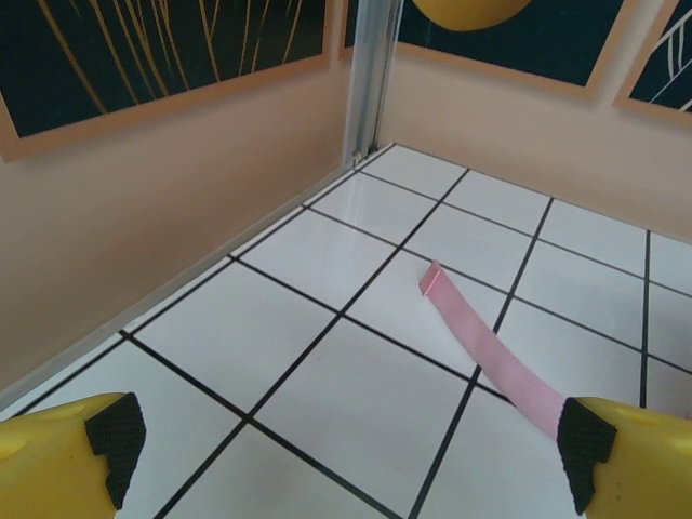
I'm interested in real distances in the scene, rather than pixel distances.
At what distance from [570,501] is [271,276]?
234mm

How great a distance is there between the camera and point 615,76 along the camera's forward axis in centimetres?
42.0

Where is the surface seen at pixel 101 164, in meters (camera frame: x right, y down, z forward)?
(-0.155, -0.062, 0.270)

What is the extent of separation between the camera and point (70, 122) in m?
0.250

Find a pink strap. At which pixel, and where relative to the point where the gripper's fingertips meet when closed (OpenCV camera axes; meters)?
(487, 346), offset (0.098, 0.024, 0.202)

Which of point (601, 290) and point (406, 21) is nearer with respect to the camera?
point (601, 290)

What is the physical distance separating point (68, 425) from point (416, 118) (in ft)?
1.723

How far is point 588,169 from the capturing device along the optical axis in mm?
467

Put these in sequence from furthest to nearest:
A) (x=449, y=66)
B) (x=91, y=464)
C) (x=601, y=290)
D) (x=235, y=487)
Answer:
(x=449, y=66) > (x=601, y=290) > (x=235, y=487) > (x=91, y=464)

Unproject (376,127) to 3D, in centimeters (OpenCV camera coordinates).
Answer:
(4.3, -17.7, 55.9)

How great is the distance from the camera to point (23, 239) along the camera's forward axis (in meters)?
0.242

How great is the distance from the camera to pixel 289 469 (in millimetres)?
218

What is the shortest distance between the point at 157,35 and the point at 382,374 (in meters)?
0.264

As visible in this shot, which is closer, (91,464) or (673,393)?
(91,464)

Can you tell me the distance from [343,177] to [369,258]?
0.456 ft

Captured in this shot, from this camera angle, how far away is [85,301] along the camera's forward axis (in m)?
0.295

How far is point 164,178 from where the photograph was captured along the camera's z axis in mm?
317

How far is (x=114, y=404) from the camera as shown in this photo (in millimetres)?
84
